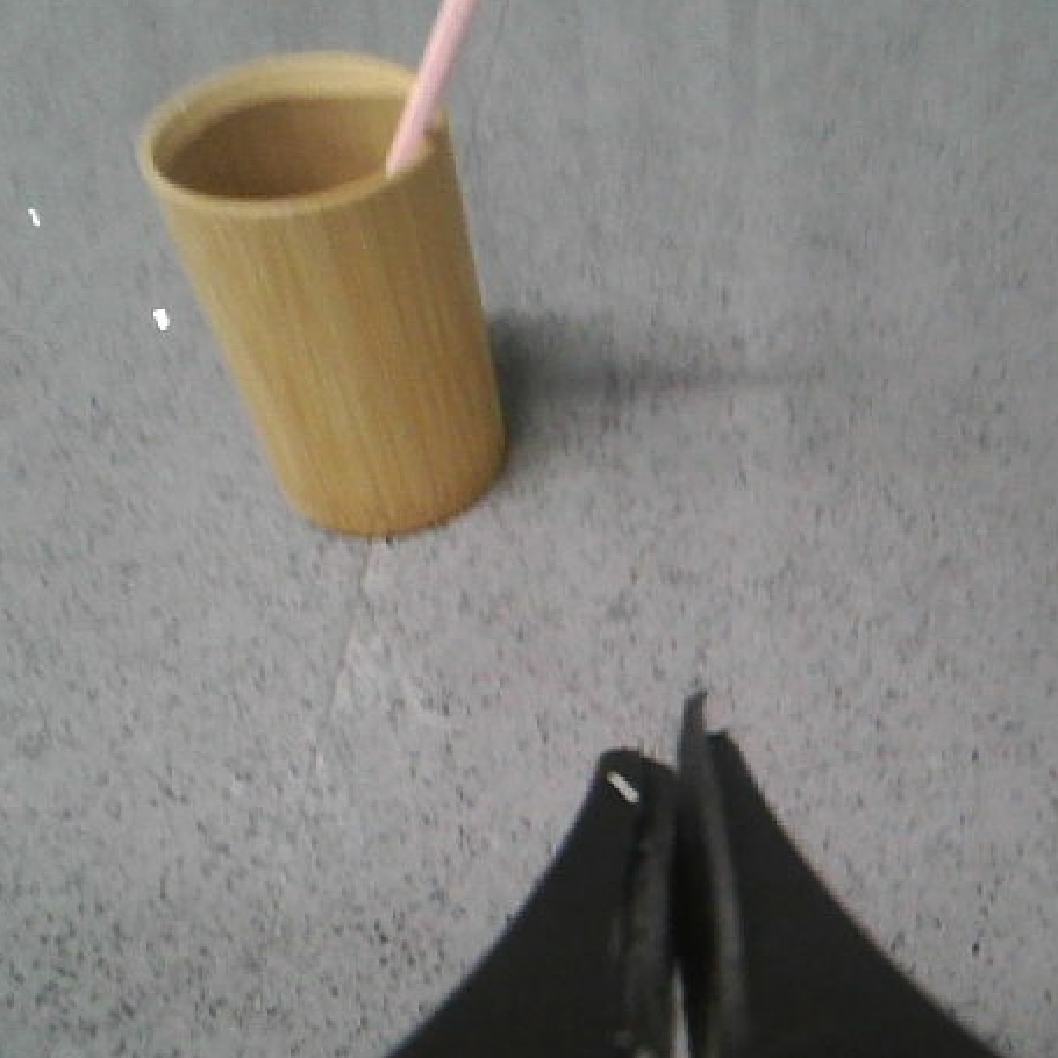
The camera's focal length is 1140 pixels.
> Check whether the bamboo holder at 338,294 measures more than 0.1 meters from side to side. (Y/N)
N
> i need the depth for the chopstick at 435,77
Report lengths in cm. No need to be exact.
Roughly 29 centimeters.
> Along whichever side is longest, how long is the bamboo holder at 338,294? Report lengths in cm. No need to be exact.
Approximately 15 centimeters.
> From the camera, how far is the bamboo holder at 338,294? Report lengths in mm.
Somewhere near 305 millimeters.
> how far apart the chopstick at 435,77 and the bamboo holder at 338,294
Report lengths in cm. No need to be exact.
Somewhere around 6 centimeters.
